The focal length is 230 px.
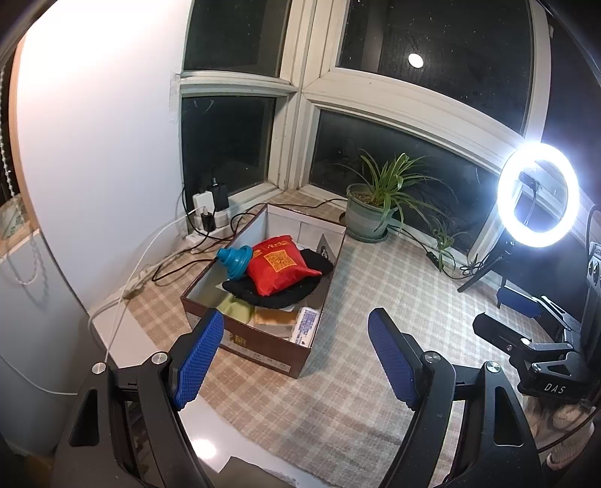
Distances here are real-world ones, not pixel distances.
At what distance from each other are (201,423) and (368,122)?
819 millimetres

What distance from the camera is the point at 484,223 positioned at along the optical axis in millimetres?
539

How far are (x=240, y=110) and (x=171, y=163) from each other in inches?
10.86

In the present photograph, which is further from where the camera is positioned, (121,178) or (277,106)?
(277,106)

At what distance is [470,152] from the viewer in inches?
17.48

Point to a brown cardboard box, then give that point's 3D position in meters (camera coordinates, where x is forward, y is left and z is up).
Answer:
(262, 348), at (0.287, 0.044, -0.133)

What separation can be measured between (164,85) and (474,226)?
2.853ft

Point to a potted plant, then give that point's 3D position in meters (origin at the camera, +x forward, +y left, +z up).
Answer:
[370,215], at (0.576, -0.194, 0.089)

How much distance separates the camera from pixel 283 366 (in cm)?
29.9

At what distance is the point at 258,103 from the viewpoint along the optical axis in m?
0.573

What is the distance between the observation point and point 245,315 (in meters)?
0.372

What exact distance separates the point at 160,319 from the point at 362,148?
2.345 feet

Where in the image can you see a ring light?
(539, 195)

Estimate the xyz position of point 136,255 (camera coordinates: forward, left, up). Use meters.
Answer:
(0.393, 0.326, -0.012)

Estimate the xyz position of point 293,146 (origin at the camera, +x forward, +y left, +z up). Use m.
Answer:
(0.727, 0.009, 0.351)

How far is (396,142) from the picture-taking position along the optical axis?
596 millimetres

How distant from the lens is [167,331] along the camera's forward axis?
13.24 inches

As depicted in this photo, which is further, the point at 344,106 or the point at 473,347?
the point at 344,106

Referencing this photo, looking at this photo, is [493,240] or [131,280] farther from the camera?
[493,240]

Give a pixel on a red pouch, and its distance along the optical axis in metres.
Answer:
[281,268], 0.324 metres

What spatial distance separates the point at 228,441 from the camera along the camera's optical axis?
0.220 metres
